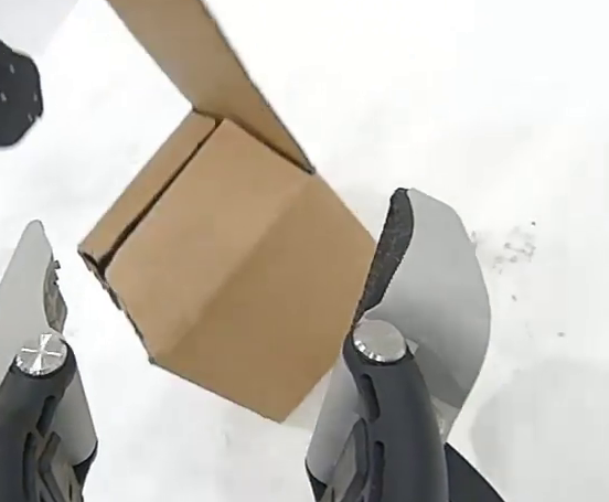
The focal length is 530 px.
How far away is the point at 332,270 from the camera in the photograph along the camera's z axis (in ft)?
0.653

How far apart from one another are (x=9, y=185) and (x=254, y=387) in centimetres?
38.1

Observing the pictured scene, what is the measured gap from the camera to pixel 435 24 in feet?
0.937

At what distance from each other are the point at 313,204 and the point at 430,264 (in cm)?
9.3

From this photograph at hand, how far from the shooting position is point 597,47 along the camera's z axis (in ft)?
0.757

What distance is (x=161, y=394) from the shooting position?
263 mm

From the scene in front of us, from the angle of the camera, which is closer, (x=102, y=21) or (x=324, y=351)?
(x=324, y=351)

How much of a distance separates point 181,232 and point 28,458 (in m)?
0.123

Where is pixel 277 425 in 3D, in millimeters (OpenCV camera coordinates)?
(-14, 72, 225)

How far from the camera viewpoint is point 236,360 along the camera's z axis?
19.2 centimetres

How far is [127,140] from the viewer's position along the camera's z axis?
0.391 metres

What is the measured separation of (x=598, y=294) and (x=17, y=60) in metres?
0.289

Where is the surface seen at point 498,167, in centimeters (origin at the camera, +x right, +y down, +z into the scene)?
(7.7, -3.4, 22.9)

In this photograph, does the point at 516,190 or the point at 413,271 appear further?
the point at 516,190

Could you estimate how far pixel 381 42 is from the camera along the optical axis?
0.988 feet

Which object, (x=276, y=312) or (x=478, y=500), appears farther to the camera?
(x=276, y=312)

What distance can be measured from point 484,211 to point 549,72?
0.071 meters

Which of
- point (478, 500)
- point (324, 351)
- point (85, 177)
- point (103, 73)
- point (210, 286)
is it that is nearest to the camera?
point (478, 500)

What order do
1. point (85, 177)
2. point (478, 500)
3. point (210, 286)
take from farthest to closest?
point (85, 177)
point (210, 286)
point (478, 500)

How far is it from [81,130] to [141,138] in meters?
0.095

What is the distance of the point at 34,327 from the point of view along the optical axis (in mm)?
89

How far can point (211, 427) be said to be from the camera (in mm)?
240

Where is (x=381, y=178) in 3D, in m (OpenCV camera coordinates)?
(0.033, -0.034, 0.257)
